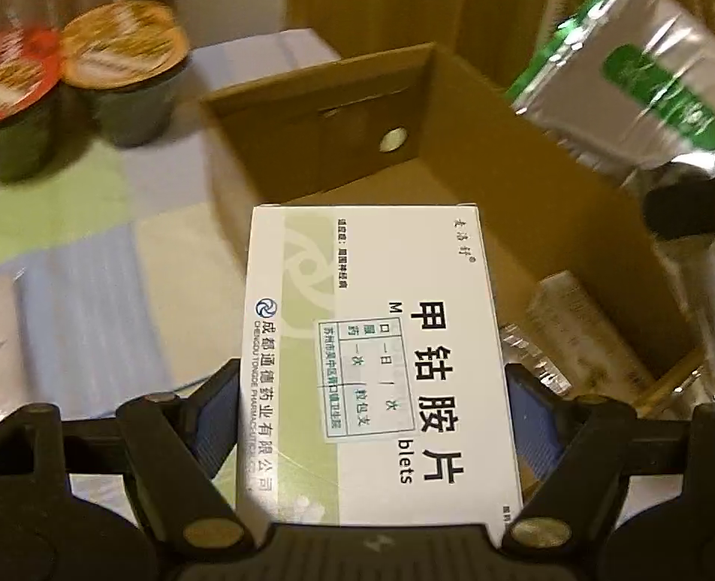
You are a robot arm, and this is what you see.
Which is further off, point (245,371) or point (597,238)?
Point (597,238)
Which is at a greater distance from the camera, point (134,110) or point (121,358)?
Point (134,110)
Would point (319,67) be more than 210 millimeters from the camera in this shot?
Yes
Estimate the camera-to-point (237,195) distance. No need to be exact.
346 millimeters
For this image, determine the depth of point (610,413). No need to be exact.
98 millimeters
